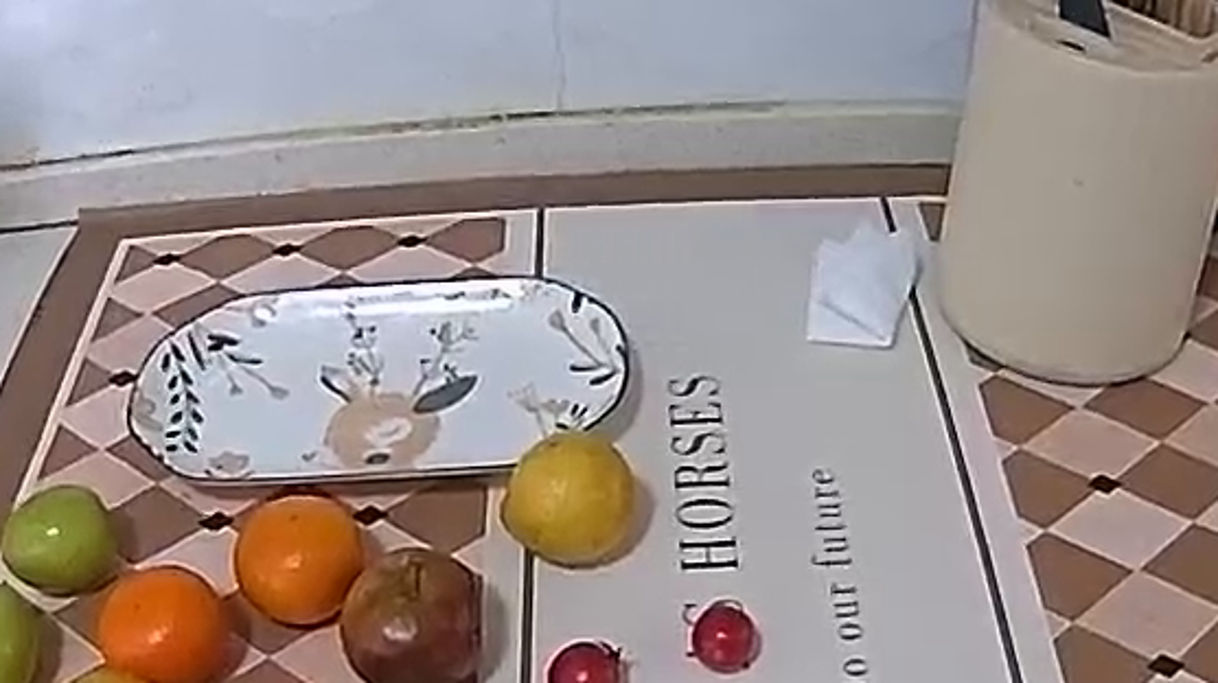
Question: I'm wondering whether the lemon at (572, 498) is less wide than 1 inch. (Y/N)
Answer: N

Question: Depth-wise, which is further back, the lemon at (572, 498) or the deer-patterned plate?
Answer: the deer-patterned plate

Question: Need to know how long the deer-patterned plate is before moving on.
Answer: 11.0 inches

